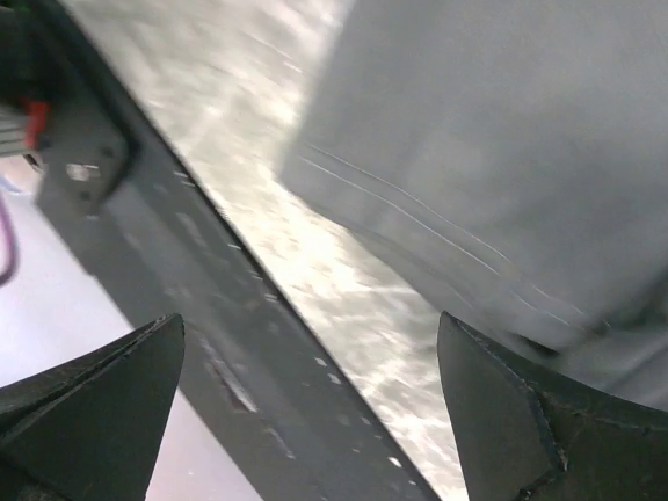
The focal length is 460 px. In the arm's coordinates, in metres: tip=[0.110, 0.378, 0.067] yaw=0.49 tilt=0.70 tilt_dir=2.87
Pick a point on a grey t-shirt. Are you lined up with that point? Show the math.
Grey t-shirt: at (492, 137)
Where the gripper would land, going straight down: (385, 263)
Error right in the picture ≈ 0.037 m
Error up in the picture ≈ 0.055 m
Picture right, in the arm's axes = (cos(yaw), sin(yaw)) = (cos(0.49), sin(0.49)) = (0.882, 0.471)
Picture up, in the arm's axes = (-sin(yaw), cos(yaw)) = (-0.471, 0.882)
Move = error right * picture right + error up * picture up = 0.037 * (0.882, 0.471) + 0.055 * (-0.471, 0.882) = (0.007, 0.066) m
Target = tip + move = (0.110, 0.378) + (0.007, 0.066) = (0.117, 0.444) m
Distance to move = sqrt(0.007^2 + 0.066^2) = 0.066 m
Lined up (within 0.02 m)? 0.066 >= 0.02, so no
